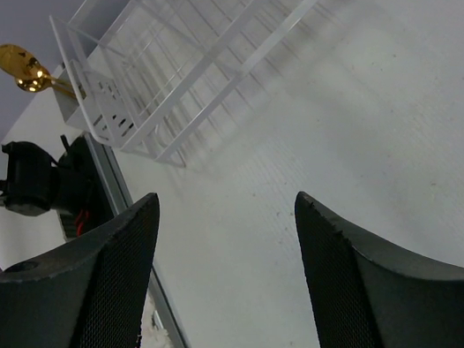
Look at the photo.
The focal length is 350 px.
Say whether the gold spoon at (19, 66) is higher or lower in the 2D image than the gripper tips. higher
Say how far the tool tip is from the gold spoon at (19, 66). ~15.9 in
